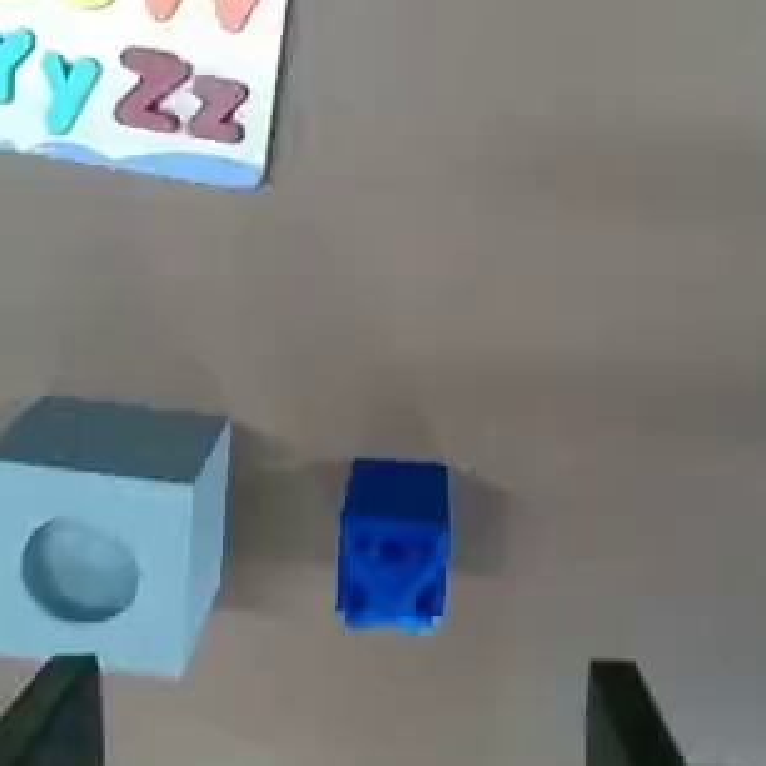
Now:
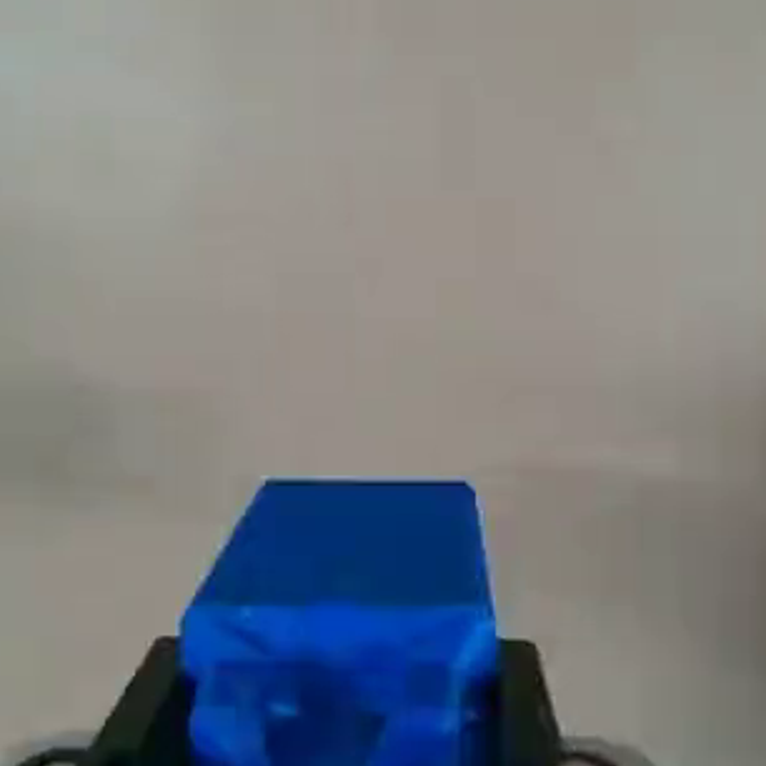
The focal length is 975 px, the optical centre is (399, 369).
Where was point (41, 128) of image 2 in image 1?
[413, 267]
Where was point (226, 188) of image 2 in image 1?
[570, 299]
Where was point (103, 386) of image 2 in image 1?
[476, 464]
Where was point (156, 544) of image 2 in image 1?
[524, 578]
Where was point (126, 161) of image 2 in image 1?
[486, 286]
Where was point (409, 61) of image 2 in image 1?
[720, 179]
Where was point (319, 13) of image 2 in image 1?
[643, 149]
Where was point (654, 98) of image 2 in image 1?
out of view
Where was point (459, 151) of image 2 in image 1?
[763, 248]
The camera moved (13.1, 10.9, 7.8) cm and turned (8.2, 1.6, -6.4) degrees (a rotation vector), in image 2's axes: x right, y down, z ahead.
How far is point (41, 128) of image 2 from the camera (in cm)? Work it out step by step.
Match in image 1: (413, 267)
Lens distortion: small
With the camera's turn undone = (413, 267) rotated by (-8.2, -1.6, 6.4) degrees = (389, 407)
Disparity in x = 389 - 41 = 348 px
Pixels from centre = 389 - 399 = -10 px
Depth = (focal length * move right - pixels from centre * move ahead) / disparity = (975 * 13.1 - (-10) * 7.8) / 348 = (12772.5 - (-78)) / 348 = 12850.5 / 348 = 36.9 cm
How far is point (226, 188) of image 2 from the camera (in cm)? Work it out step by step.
Match in image 1: (570, 299)
Lens distortion: small
With the camera's turn undone = (570, 299) rotated by (-8.2, -1.6, 6.4) degrees = (541, 456)
Disparity in x = 541 - 226 = 315 px
Pixels from centre = 541 - 399 = 142 px
Depth = (focal length * move right - pixels from centre * move ahead) / disparity = (975 * 13.1 - 142 * 7.8) / 315 = (12772.5 - 1107.6) / 315 = 11664.9 / 315 = 37.0 cm
